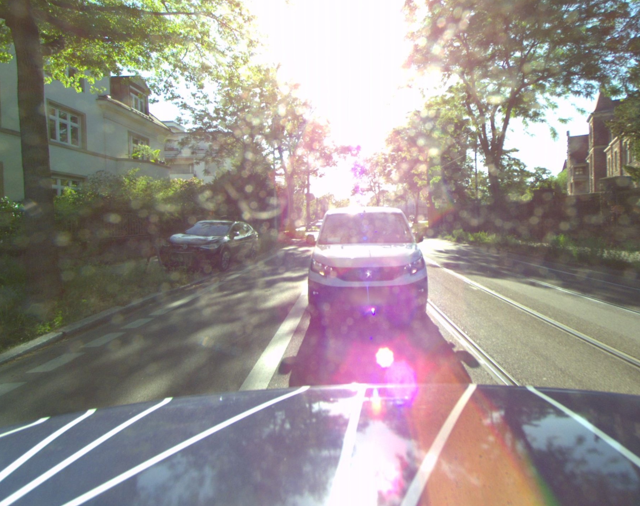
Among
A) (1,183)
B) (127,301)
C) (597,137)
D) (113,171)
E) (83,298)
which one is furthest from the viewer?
(597,137)

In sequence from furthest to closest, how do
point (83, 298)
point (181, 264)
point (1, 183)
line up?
point (1, 183) > point (181, 264) > point (83, 298)

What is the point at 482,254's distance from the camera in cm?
1330

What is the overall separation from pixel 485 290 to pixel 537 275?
116 inches

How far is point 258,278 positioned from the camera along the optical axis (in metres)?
10.2

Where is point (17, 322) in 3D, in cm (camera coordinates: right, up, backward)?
(-443, -99, -567)

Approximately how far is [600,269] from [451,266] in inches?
161

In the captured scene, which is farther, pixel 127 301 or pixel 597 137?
pixel 597 137

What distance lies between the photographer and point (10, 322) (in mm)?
5747

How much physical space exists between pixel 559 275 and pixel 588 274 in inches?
30.6

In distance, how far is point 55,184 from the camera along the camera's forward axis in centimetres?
1658

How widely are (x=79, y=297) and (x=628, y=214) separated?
16251mm

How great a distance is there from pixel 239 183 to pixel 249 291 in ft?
71.4

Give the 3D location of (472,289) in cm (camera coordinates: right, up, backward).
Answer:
(351, -84, -706)

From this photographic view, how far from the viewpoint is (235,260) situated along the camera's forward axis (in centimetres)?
1157

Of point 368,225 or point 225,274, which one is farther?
point 225,274

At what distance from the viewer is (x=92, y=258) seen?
37.8 ft

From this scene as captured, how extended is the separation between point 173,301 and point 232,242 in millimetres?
3978

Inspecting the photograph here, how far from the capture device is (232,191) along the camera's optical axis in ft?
90.2

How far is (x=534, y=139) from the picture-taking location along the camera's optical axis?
649 inches

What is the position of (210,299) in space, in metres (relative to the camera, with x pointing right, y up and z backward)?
(-2.36, -0.99, -7.86)

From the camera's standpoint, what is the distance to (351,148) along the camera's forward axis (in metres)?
36.1

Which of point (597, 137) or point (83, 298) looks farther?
point (597, 137)
